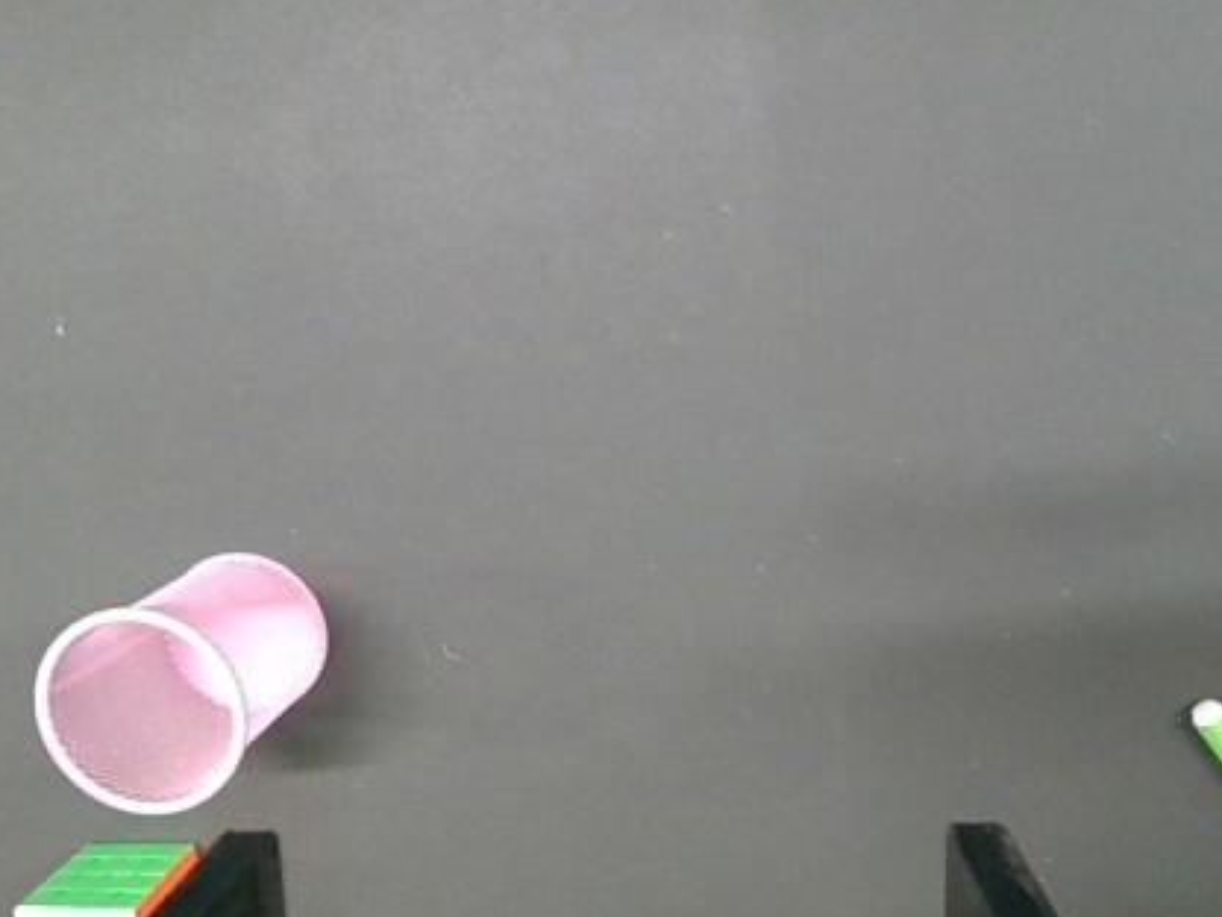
How wide does the pink cup measure? Answer in a sentence. I'd put it at 8.1 cm.
How far away from the viewer does the multicoloured puzzle cube sit? Answer in a sentence. It's about 53.6 cm away.
